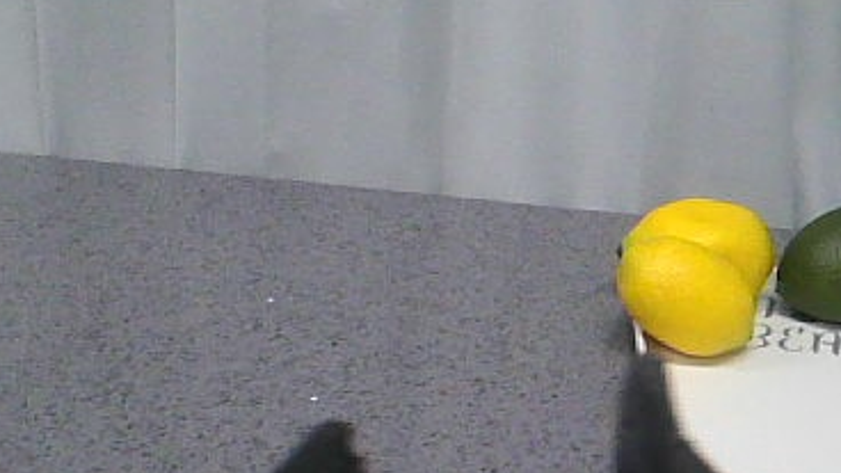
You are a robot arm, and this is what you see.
I'm about to grab the lemon seen at (686,295). How wide is it?
0.075m.
please estimate depth for the lemon seen at (686,295)
0.576m.
